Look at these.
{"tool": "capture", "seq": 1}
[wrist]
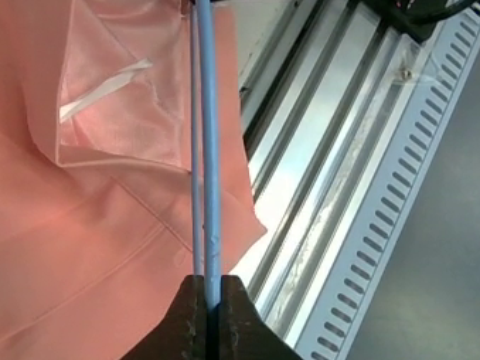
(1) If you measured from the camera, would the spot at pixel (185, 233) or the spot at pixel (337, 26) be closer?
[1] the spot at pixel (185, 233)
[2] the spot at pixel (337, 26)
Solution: 1
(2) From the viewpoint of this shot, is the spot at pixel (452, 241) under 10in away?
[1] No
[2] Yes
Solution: 1
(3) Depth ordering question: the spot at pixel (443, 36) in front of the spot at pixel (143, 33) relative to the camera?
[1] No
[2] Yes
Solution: 1
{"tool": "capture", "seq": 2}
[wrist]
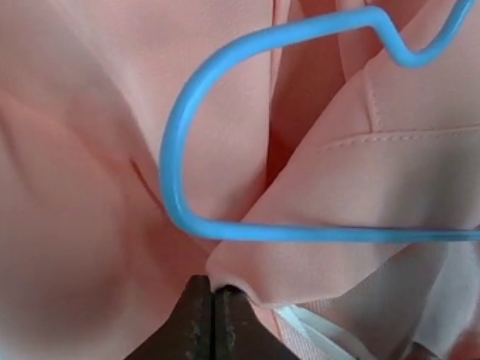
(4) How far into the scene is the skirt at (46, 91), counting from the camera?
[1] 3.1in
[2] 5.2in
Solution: 2
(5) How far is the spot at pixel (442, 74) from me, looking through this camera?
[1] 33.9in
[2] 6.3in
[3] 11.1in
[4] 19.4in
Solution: 2
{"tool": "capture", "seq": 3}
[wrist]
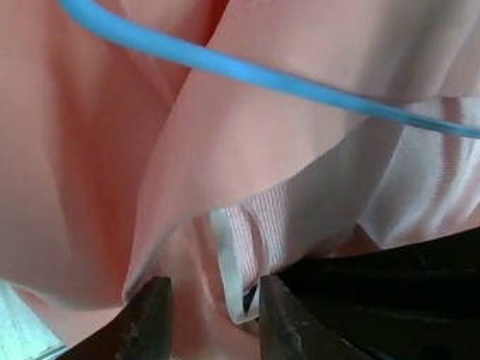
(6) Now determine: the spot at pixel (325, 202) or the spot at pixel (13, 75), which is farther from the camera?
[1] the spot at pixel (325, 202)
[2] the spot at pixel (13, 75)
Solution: 1
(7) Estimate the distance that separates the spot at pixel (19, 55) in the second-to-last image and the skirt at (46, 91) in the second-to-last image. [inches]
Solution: 0.4in
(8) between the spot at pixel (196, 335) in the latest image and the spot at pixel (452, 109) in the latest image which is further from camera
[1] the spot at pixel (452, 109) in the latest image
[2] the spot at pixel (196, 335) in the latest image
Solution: 1
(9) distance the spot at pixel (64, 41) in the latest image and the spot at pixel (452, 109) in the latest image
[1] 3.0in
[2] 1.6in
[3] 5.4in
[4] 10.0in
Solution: 3
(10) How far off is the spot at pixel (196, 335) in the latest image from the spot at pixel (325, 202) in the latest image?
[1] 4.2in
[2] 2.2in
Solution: 2
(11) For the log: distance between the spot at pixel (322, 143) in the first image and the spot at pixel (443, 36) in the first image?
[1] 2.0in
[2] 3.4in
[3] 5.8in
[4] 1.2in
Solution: 3
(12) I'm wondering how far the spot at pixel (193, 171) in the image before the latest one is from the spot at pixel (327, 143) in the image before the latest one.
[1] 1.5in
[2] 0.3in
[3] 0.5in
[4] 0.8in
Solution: 1
